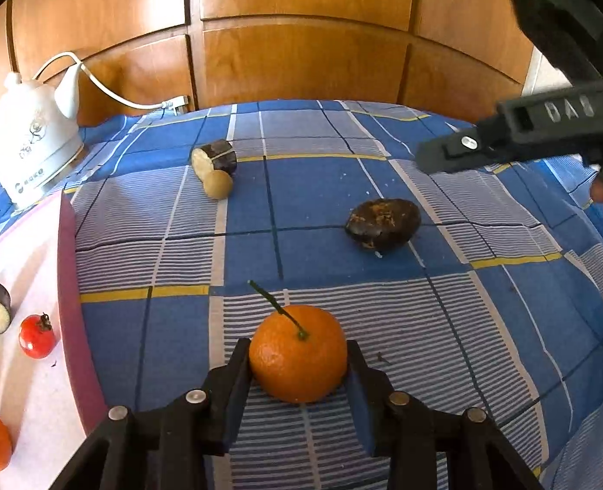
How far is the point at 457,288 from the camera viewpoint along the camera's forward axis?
15.4 cm

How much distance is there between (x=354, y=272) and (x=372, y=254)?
21 mm

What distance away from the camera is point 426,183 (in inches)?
9.71

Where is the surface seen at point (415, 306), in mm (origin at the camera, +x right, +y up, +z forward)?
(67, -35, 143)

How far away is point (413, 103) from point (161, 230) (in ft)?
1.751

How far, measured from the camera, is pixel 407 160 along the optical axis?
279 mm

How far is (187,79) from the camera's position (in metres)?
0.365

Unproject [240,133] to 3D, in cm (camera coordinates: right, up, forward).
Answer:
(-7.3, 13.8, 30.0)

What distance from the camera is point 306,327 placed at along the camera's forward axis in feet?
0.321

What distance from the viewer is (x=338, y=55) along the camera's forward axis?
0.387 meters

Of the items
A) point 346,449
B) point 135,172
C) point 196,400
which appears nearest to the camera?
point 196,400

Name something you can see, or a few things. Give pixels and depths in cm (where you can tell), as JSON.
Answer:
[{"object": "orange", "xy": [298, 354], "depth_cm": 9.0}, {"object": "pink-edged tray", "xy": [38, 279]}, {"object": "white kettle", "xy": [30, 143]}]

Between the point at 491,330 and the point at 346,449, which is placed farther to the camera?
the point at 491,330

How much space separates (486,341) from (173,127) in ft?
1.389

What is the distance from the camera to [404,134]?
1.118 feet

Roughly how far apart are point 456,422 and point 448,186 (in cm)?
25.2

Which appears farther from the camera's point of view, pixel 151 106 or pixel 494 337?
pixel 151 106

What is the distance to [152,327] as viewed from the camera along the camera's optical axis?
4.76 inches
